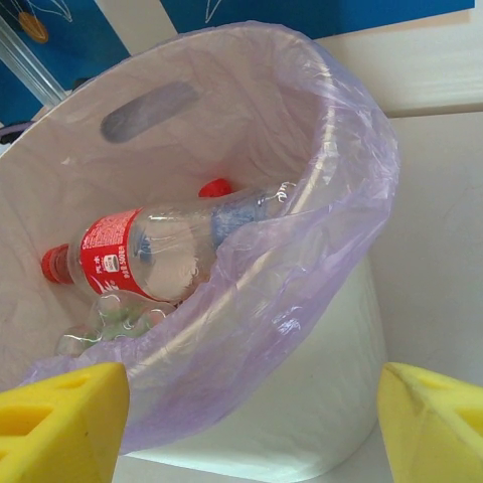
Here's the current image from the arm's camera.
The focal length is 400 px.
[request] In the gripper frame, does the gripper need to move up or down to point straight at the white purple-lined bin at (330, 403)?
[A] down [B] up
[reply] [A]
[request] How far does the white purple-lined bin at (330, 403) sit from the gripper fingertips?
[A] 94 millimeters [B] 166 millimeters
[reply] [B]
